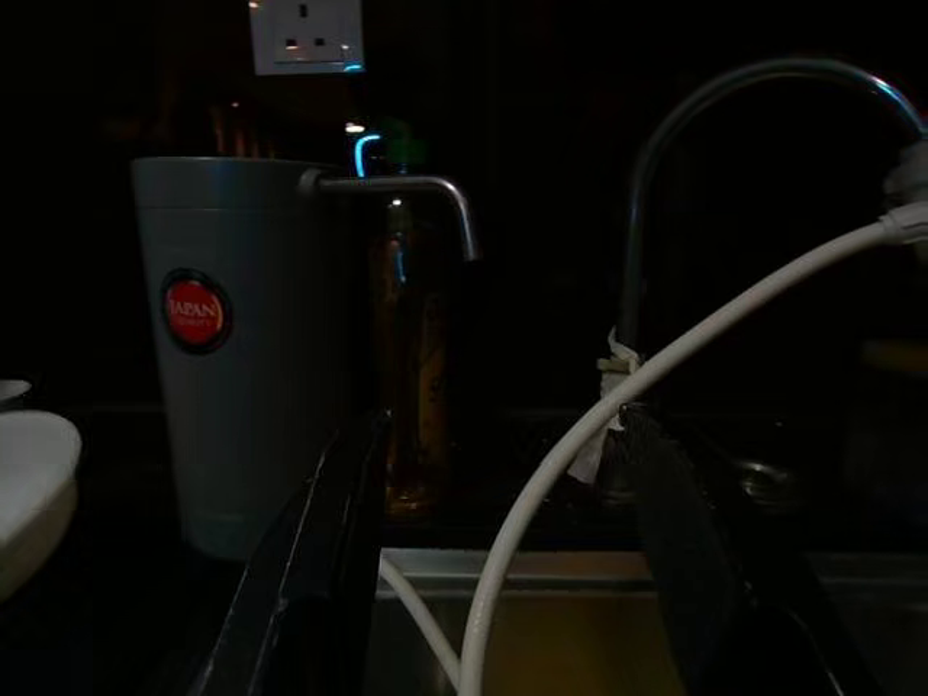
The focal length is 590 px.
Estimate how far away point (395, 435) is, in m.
0.407
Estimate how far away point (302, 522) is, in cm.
7.2
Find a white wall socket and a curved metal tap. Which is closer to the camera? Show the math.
White wall socket: at (305, 31), depth ~ 42.7 cm
Curved metal tap: at (756, 73), depth ~ 33.8 cm
Comparison: 33.8 < 42.7
Closer: curved metal tap
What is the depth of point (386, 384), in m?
0.396
